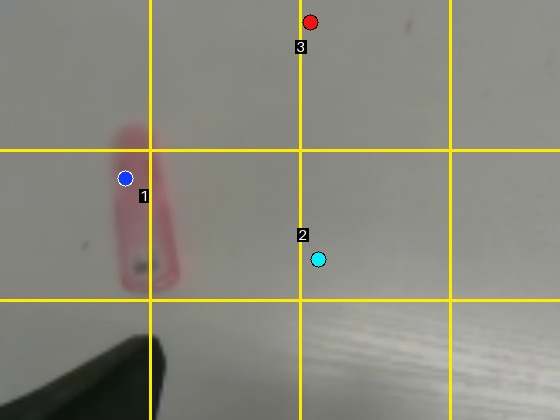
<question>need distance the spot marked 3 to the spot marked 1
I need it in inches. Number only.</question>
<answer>5.0</answer>
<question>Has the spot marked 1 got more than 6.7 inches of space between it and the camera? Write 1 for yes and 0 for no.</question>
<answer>1</answer>
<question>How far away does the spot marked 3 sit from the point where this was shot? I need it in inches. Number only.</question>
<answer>15.3</answer>
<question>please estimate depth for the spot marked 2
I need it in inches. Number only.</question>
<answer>14.1</answer>
